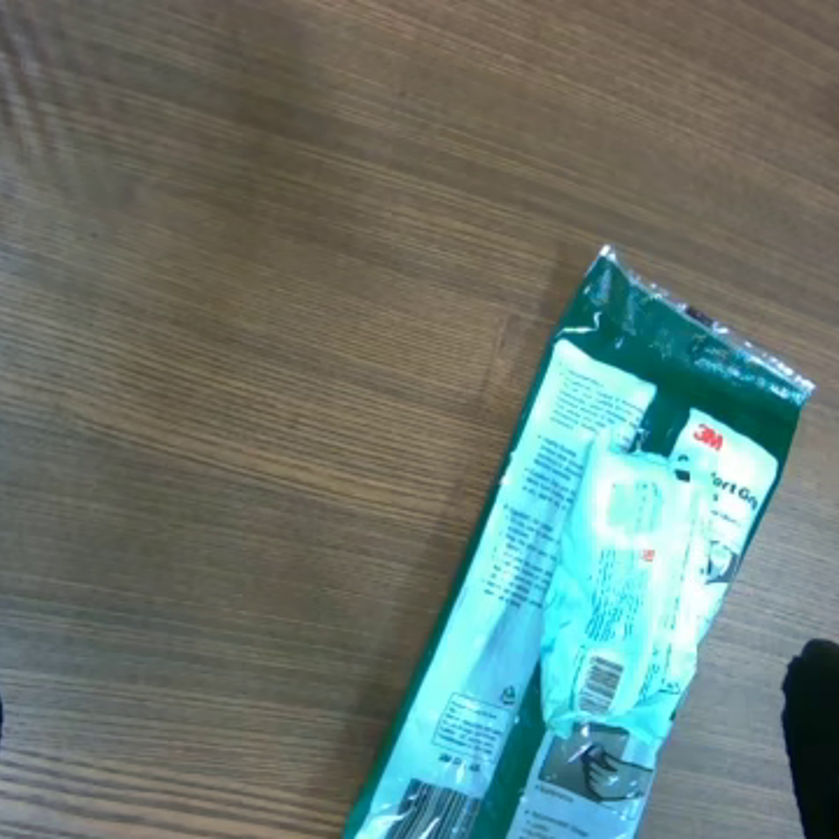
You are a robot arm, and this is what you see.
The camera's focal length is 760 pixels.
(1) Which way is the green packet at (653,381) from the fingertips, left or right, and how far in cm? Just the number. Count left as positive.
Solution: -11.7
(2) What forward distance along the approach axis separates the fingertips from the green packet in cm? Just the number.
Solution: 24.1
